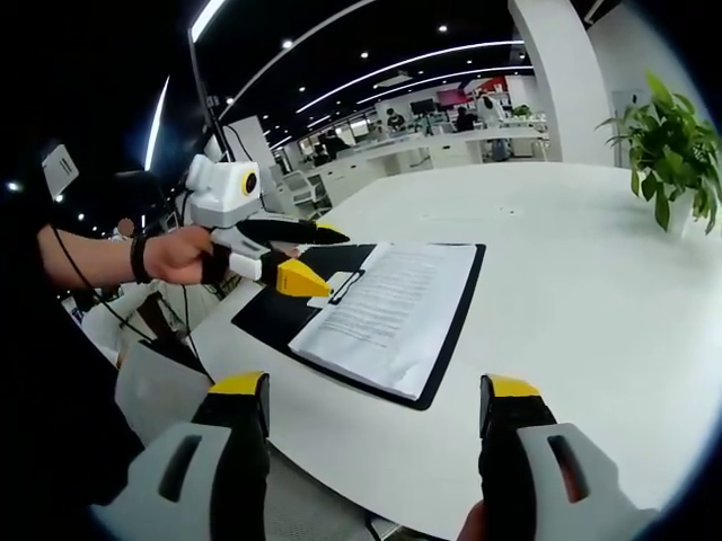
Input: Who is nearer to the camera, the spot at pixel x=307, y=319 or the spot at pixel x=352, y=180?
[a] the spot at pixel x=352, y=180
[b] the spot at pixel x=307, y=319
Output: b
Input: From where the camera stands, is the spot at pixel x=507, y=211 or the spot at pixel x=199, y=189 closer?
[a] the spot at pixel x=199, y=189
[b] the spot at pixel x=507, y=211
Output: a
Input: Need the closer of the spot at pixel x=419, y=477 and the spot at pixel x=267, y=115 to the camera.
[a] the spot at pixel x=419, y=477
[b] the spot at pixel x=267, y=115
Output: a
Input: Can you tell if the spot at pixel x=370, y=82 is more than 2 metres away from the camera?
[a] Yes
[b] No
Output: a
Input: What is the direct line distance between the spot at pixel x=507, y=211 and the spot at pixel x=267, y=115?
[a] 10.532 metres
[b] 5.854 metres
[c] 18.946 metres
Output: b
